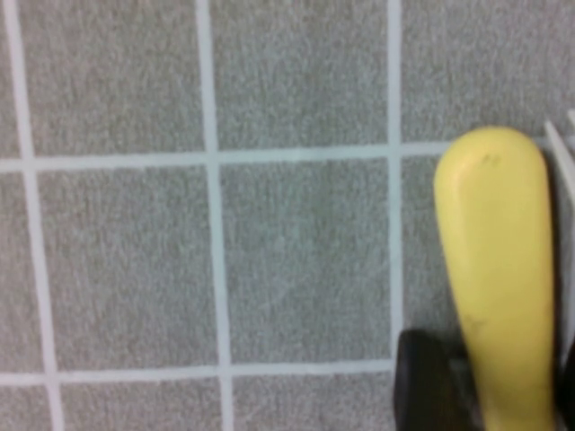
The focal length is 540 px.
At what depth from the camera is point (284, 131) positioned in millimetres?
112

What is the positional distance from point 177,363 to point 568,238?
3.50 inches

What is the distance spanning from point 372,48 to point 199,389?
8.2 cm

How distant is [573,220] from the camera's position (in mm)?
115

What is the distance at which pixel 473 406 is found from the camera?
0.12 m

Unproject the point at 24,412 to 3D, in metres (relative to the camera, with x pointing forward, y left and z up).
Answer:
(0.125, 0.058, -0.044)

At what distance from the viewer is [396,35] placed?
10.8 centimetres

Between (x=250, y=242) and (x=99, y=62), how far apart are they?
48 mm

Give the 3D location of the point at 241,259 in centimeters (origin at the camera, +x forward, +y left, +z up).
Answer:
(11.7, 0.8, -0.8)

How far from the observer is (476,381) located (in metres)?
0.11

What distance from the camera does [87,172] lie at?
0.375ft

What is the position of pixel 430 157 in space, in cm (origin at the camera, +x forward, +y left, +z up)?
(11.3, -3.1, 1.3)

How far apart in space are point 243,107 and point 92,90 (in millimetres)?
31

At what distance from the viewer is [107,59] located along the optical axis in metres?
0.11

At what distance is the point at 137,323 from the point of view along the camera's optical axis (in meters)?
0.12

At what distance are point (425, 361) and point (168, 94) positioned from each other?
0.237 feet

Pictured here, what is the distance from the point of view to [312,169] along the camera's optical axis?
4.46 inches

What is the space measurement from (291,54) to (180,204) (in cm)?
3.9
